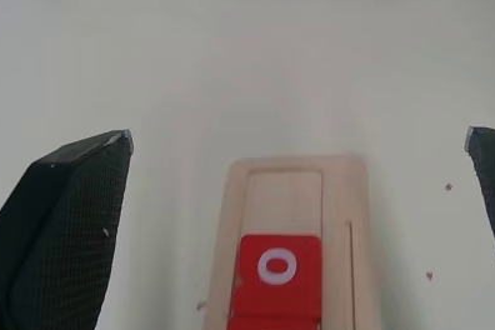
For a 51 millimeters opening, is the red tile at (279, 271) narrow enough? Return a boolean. true
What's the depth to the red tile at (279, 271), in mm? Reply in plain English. Close to 159 millimeters.
